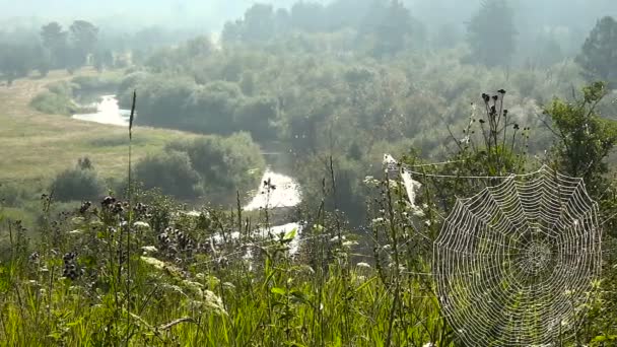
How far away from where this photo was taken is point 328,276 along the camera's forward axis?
5461 mm

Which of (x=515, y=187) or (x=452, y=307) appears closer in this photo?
(x=452, y=307)

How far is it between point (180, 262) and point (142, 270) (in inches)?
37.8

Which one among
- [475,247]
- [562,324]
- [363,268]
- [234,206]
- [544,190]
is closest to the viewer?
[562,324]

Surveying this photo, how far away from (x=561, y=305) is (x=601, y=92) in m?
8.45

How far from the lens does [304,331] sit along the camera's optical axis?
11.1 ft

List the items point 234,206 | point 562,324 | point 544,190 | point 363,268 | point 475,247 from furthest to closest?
point 234,206 → point 363,268 → point 544,190 → point 475,247 → point 562,324

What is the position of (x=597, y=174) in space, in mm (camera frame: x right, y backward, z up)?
(4152, -11320, -7)

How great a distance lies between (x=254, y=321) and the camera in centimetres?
353

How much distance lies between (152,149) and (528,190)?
237 feet

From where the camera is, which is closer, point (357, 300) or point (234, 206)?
point (357, 300)

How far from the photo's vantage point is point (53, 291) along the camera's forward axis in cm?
470

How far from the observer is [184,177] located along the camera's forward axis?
6856cm

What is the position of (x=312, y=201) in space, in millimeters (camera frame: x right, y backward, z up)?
(222, -49156, -1743)

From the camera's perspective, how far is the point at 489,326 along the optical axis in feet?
11.8

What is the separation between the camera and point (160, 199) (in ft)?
57.0

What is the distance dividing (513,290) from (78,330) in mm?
2118

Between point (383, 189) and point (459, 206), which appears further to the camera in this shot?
point (459, 206)

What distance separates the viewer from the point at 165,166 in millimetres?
67688

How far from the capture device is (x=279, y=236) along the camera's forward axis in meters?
3.32

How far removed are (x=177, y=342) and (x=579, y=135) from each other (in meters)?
8.25

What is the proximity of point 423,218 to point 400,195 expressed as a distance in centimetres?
57

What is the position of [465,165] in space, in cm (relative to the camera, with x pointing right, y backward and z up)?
(109, -549, 5)
